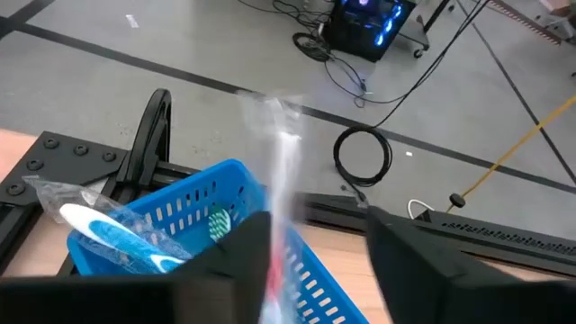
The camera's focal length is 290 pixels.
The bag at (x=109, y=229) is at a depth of 0.5 feet.
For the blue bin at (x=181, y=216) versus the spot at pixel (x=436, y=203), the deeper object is the spot at pixel (x=436, y=203).
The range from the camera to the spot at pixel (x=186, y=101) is 4.8 feet.
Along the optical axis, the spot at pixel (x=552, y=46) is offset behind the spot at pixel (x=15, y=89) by 9.3 feet.
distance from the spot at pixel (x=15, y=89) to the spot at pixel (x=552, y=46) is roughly 18.8 feet
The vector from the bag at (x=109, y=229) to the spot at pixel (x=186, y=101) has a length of 4.6 feet.
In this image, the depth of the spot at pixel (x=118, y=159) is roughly 0.7 feet.
